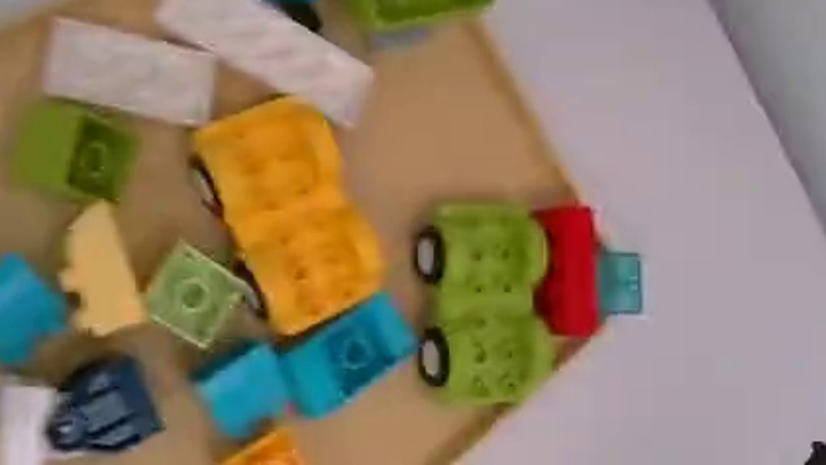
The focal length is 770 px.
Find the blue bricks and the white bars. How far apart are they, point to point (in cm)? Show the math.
Blue bricks: at (348, 354), depth: about 34.2 cm
White bars: at (261, 42), depth: about 34.1 cm
Difference across the image: about 14.4 cm
Depth difference = 34.2 - 34.1 = 0.1 cm
Straight-line distance = sqrt(difference across the image^2 + depth difference^2) = sqrt(14.4^2 + 0.1^2) = 14.4 cm
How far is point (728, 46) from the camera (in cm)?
48.8
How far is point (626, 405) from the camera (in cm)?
43.1
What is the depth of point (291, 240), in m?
0.330
